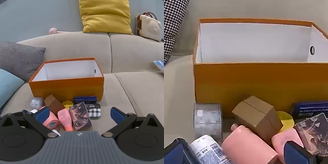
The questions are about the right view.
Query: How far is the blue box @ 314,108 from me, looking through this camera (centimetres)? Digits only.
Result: 35.3
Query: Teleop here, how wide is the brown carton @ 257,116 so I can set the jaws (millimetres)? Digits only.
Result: 45
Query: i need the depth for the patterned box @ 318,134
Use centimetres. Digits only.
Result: 30.4
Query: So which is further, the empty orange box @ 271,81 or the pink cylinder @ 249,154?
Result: empty orange box
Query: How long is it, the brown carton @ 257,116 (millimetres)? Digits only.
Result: 74
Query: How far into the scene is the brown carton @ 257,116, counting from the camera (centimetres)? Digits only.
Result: 29.1
